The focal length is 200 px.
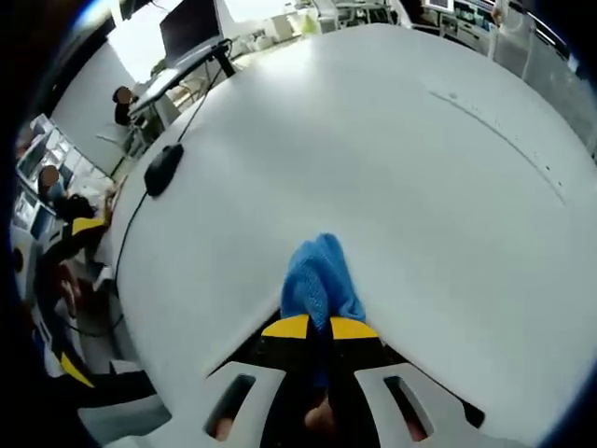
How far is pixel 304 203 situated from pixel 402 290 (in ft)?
0.36

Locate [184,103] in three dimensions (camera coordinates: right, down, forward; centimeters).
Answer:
(-202.0, -201.7, 221.1)

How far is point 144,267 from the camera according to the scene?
0.20m

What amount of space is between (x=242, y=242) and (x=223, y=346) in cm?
9.9

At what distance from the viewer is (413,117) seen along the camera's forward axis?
0.617 feet

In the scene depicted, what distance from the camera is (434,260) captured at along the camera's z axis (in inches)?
5.13

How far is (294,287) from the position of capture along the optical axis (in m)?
0.12

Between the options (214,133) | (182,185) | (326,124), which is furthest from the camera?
(214,133)

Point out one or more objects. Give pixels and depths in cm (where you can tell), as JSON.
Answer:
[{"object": "black computer mouse", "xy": [163, 168], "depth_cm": 23.7}, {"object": "blue cloth", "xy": [317, 277], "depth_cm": 12.0}, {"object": "mirror", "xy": [247, 341]}]

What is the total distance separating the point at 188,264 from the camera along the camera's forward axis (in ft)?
0.59

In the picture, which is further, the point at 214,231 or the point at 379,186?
the point at 214,231

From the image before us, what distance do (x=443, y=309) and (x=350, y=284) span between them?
0.258ft

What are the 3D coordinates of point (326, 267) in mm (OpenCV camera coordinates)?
(11, 25, 123)

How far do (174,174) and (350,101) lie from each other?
0.28m

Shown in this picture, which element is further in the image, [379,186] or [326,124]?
[326,124]

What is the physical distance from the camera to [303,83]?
0.26 m

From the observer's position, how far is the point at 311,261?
123 mm

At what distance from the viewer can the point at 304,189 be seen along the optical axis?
180 millimetres
